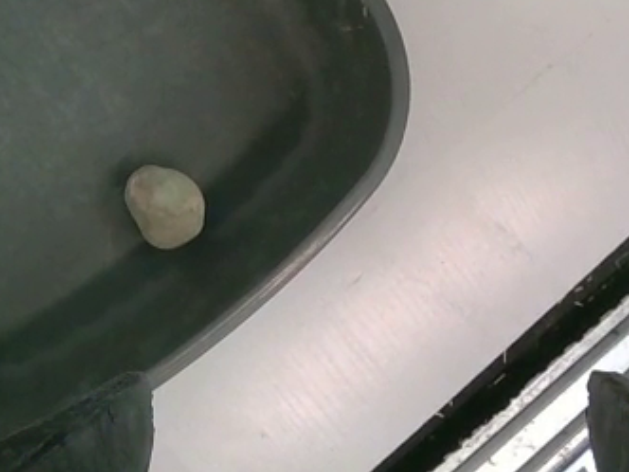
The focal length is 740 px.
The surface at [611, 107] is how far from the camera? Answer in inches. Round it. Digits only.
16
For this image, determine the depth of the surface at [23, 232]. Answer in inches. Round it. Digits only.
13
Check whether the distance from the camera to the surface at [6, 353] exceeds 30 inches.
nope
